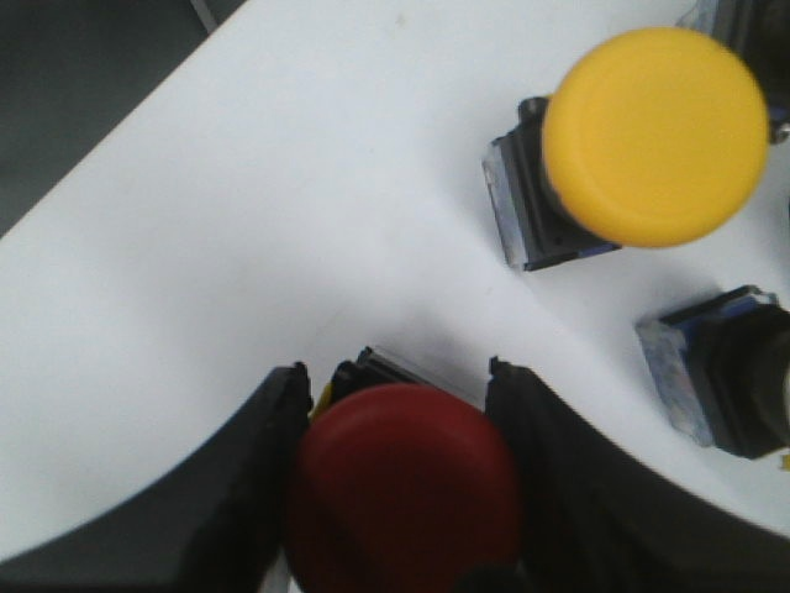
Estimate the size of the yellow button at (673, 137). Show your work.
Actual size ≈ 3.7 cm
Opposite edges: (543, 137), (767, 137)
Size in the image = 767 - 543 = 224 px
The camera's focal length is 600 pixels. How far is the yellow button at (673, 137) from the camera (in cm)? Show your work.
Depth = focal length * actual size / size in the image = 600 * 3.7 / 224 = 9.9 cm
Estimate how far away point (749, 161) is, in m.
0.102
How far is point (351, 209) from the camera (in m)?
0.176
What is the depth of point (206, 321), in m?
0.173
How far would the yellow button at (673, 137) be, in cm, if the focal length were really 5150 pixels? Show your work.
Depth = focal length * actual size / size in the image = 5150 * 3.7 / 224 = 85.1 cm
